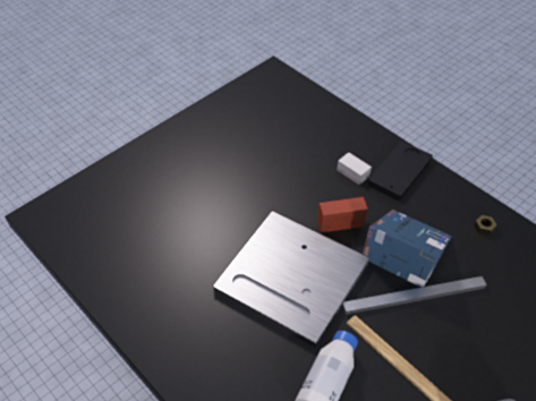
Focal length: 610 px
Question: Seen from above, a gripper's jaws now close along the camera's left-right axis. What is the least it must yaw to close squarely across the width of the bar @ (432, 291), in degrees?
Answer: 75°

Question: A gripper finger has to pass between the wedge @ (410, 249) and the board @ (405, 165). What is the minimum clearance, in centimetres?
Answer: 2cm

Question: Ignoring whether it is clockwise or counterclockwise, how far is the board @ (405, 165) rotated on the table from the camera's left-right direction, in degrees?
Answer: 55°

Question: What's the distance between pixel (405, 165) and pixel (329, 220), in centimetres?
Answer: 18cm

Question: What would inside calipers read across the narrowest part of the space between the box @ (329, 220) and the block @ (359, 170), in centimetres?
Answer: 6cm

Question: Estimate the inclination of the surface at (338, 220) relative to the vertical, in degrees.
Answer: 0°

